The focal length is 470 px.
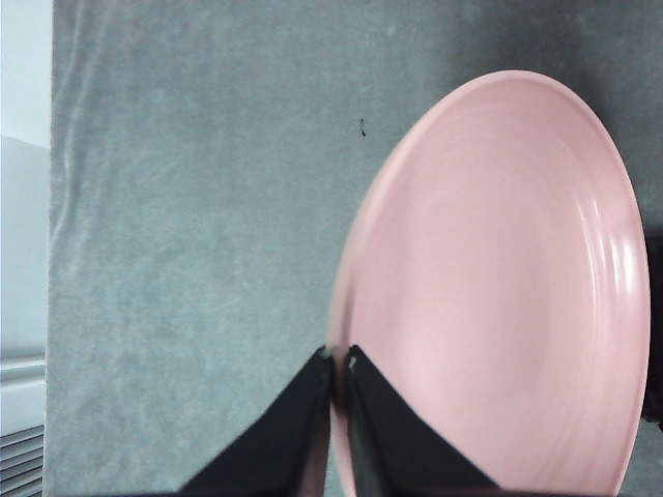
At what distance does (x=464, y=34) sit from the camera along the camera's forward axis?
376 mm

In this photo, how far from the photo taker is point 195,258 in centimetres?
44.4

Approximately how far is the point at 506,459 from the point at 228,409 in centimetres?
28.3

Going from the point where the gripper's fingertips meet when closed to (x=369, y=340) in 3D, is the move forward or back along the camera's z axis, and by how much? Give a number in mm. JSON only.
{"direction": "forward", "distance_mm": 26}

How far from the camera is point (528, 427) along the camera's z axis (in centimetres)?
21.1

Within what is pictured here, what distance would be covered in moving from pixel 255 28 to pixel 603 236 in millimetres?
356

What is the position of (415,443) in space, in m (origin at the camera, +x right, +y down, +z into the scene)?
(0.013, 0.032, 0.078)

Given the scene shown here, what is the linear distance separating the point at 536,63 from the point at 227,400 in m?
0.376

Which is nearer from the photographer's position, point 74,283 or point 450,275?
point 450,275

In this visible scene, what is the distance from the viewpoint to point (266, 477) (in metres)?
0.070

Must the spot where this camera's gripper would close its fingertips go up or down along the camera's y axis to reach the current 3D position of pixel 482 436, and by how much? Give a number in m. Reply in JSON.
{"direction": "down", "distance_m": 0.046}

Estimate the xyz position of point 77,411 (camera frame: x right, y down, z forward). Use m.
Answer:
(-0.263, 0.163, 0.474)

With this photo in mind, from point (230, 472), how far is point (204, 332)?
14.96 inches

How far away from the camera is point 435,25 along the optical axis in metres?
0.384

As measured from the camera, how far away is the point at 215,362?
42.8cm

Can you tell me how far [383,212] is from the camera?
0.502 ft

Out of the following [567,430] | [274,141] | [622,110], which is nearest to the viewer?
[567,430]

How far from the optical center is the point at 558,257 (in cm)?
22.4

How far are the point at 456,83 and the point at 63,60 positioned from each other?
42.9 centimetres

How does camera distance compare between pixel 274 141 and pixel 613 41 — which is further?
pixel 274 141

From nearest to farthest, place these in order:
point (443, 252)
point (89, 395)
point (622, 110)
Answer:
point (443, 252) < point (622, 110) < point (89, 395)

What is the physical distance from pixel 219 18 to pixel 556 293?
15.77 inches

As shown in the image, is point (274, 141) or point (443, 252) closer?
point (443, 252)

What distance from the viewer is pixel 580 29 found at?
1.143ft

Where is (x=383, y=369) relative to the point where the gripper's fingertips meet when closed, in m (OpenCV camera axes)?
(0.014, 0.010, 0.031)

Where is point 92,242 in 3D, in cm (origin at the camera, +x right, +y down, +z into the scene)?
(-25.3, -0.6, 48.5)

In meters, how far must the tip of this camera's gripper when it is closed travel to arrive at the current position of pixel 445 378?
0.070
